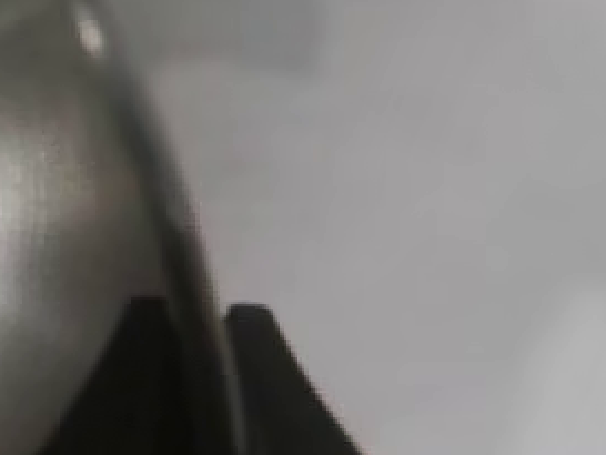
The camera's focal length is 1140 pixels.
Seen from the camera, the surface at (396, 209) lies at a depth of 17.1 cm.
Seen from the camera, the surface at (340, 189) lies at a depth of 17.0 cm.
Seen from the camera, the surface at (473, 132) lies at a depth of 16.6 cm.
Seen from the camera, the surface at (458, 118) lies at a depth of 16.6 cm.
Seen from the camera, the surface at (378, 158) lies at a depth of 16.8 cm.
